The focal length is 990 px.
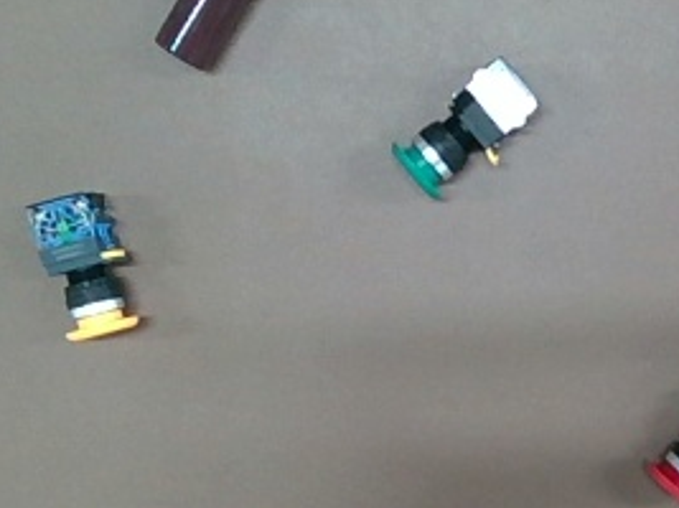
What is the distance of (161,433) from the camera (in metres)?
0.596

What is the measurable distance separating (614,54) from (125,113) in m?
0.272

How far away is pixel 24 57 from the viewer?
1.925 feet

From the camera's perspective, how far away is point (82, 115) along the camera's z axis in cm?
58.4

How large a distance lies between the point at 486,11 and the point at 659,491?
29.1 centimetres

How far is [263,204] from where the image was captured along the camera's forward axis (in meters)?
0.571

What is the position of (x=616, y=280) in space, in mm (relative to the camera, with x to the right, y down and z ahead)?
(156, 15, 539)

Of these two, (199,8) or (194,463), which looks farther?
(194,463)

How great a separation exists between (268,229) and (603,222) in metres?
0.189

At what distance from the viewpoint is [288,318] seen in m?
0.575

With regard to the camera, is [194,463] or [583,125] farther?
[194,463]

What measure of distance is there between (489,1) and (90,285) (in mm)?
266

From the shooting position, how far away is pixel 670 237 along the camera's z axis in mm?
532

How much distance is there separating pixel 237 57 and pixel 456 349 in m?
0.202

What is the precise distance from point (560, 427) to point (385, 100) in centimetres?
21.1

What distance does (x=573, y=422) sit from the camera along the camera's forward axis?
55.2 cm

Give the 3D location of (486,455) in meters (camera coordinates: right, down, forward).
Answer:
(0.086, 0.118, 0.562)

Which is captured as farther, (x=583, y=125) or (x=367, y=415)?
(x=367, y=415)

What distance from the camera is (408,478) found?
1.878 ft

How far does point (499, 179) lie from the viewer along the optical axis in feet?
1.790

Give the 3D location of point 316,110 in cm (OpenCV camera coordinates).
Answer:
(-1.0, -7.9, 56.0)
